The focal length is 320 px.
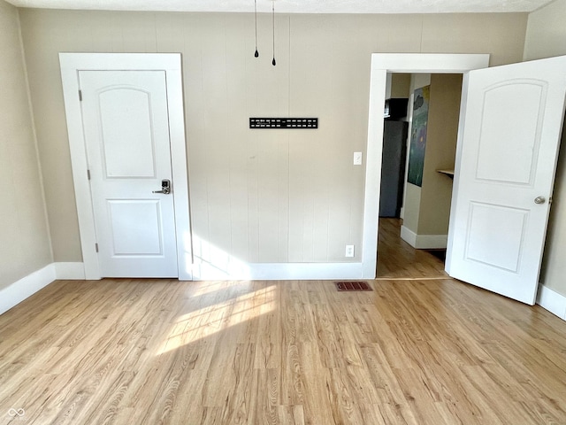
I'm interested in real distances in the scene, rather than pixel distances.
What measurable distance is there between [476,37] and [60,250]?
4.54 meters

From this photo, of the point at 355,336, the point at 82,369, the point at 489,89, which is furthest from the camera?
the point at 489,89

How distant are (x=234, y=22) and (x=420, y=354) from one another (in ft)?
10.1

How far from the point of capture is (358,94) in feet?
10.0

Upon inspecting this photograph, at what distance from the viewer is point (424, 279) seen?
11.1 ft

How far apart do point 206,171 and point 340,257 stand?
5.28ft

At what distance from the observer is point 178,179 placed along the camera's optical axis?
10.3 feet

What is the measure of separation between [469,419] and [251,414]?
3.66 ft

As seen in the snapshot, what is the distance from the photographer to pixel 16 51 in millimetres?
2871

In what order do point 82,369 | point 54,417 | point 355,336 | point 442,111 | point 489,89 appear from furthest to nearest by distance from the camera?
point 442,111 → point 489,89 → point 355,336 → point 82,369 → point 54,417

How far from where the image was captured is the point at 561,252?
2.67 m

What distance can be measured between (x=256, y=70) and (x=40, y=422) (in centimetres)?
291

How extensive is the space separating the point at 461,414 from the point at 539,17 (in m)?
3.28

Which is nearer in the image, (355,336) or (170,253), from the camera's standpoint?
(355,336)

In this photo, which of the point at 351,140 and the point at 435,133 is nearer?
the point at 351,140

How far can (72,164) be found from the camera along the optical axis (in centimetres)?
313

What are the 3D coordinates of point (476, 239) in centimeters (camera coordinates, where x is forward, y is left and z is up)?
(310, -186, -26)

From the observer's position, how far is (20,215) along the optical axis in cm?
293

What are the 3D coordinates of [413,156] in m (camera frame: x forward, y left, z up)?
(4.57, -1.85, 0.80)

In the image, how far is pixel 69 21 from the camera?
9.50 feet

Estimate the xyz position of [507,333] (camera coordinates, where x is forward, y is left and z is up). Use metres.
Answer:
(2.40, -1.67, -0.90)

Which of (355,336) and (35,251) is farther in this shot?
(35,251)

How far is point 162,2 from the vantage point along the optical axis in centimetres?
267
